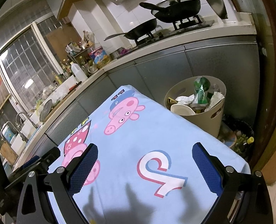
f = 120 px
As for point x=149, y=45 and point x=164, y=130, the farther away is point x=149, y=45.
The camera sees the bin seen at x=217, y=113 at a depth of 0.29 metres.
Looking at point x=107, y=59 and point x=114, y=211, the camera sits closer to point x=114, y=211.
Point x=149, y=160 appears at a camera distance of 0.24 metres.
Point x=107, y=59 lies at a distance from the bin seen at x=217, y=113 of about 1.20 metres.
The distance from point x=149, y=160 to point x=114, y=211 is 0.14 metres.
